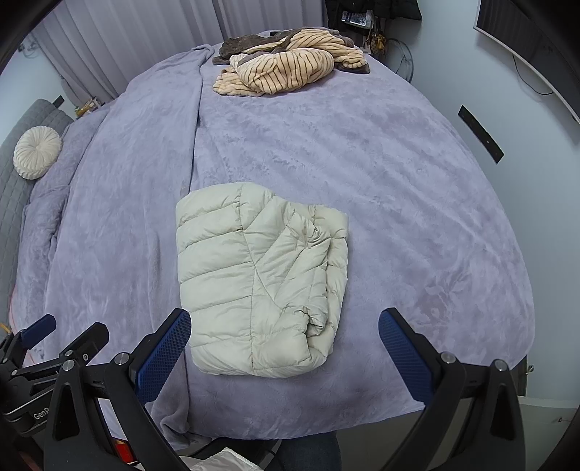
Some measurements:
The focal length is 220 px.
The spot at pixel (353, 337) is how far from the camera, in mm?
Depth: 289 mm.
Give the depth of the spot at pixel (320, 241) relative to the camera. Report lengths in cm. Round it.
The spot at pixel (320, 241) sits about 25 cm away.
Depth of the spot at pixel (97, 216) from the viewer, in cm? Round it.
Its depth is about 47 cm.
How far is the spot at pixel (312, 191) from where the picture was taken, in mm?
Roughly 408 mm.
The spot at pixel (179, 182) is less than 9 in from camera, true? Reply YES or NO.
NO
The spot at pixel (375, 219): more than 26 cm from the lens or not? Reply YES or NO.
YES
